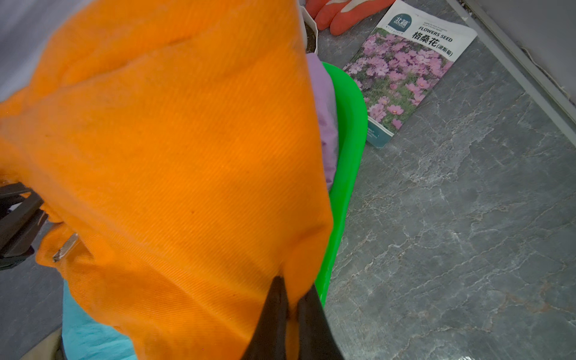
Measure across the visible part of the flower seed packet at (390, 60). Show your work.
Actual span: about 10.7 cm
Edges: (366, 40), (428, 91)
Span in the image = sqrt((428 - 366)^2 + (91 - 40)^2) = 80 px
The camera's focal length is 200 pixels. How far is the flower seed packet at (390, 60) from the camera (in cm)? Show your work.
Depth = focal length * actual span / span in the image = 200 * 10.7 / 80 = 26.8 cm
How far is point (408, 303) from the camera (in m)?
0.22
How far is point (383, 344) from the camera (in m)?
0.22
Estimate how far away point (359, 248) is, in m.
0.24
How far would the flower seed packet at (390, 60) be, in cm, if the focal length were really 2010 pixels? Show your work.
Depth = focal length * actual span / span in the image = 2010 * 10.7 / 80 = 268.8 cm
